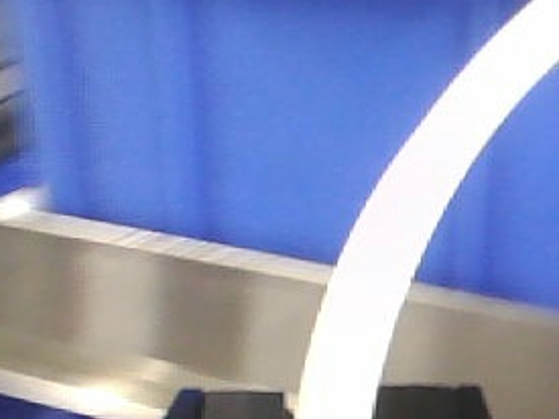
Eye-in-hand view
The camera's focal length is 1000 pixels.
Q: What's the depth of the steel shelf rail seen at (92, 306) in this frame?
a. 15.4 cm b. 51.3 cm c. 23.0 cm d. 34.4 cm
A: b.
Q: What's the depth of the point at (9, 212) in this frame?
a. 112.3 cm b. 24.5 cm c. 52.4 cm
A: c.
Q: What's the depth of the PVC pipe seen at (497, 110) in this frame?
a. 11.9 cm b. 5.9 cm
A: a.
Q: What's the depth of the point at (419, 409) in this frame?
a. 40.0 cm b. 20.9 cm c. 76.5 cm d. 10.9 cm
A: d.
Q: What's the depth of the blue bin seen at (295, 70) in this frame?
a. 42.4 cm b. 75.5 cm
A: a.
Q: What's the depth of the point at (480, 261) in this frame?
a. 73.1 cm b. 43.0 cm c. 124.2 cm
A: b.
